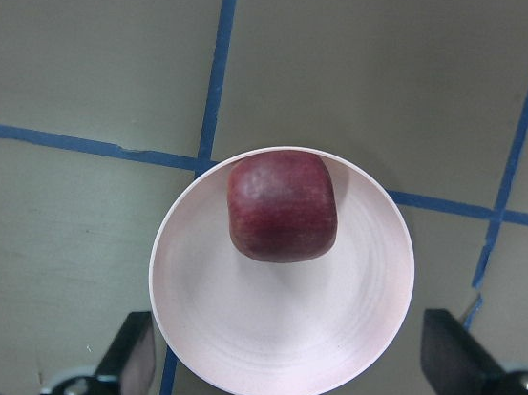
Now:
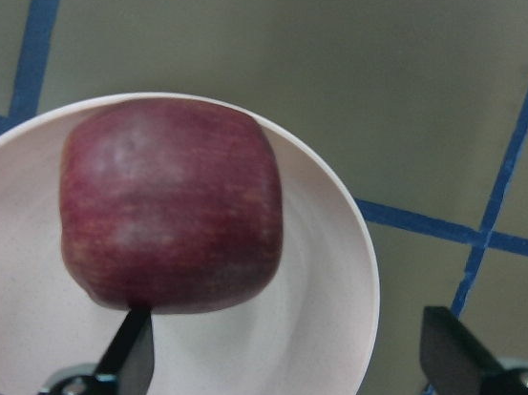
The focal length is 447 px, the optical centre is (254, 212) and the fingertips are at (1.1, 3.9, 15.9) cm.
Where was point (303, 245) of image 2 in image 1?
[363, 226]
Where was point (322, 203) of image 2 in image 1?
[374, 200]
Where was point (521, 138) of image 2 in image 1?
[521, 144]
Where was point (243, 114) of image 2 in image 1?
[311, 154]
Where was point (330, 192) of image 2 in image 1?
[376, 192]
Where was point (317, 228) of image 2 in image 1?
[371, 215]
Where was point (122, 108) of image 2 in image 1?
[254, 157]
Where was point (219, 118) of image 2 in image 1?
[298, 157]
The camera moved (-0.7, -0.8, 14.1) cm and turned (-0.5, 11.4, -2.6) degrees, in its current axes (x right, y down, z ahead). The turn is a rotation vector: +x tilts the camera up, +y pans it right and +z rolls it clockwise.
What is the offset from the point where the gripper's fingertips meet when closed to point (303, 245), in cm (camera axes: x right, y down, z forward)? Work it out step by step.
In image 1: (363, 226)
Lens distortion: small, but there's too little parallax to triangulate reliably
Depth by eye ≈ 21.2 cm
Right of the camera = (x − centre x) × depth ÷ focal length = (303 − 254) × 21.2 ÷ 447 = 2.3 cm
Down from the camera = (y − centre y) × depth ÷ focal length = (245 − 212) × 21.2 ÷ 447 = 1.6 cm
Offset = (right, down, depth) − fingertips = (2.3, 1.6, 21.2) − (1.1, 3.9, 15.9) = (1.2, -2.3, 5.3) cm
Would the fingertips close on that exact spot? no
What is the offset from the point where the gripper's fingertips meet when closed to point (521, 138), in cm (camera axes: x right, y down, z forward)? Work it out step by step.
In image 1: (521, 144)
Lens distortion: small
Corrected for the turn = (521, 144) rotated by (0.5, -11.4, 2.6) degrees = (415, 156)
Parallax in x = 415 − 521 = -106 px
Pixels from centre = 415 − 254 = 161 px
Depth = (focal length × move right − pixels from centre × move ahead) ÷ parallax = (447 × (-0.7) − 161 × 14.1) ÷ (-106) = (-312.9 − 2270.1) ÷ (-106) = -2583 ÷ (-106) = 24.4 cm
Right of the camera = (x − centre x) × depth ÷ focal length = (521 − 254) × 24.4 ÷ 447 = 14.6 cm
Down from the camera = (y − centre y) × depth ÷ focal length = (138 − 212) × 24.4 ÷ 447 = -4.0 cm
Offset = (right, down, depth) − fingertips = (14.6, -4.0, 24.4) − (1.1, 3.9, 15.9) = (13.5, -7.9, 8.5) cm
Would the fingertips close on that exact spot? no
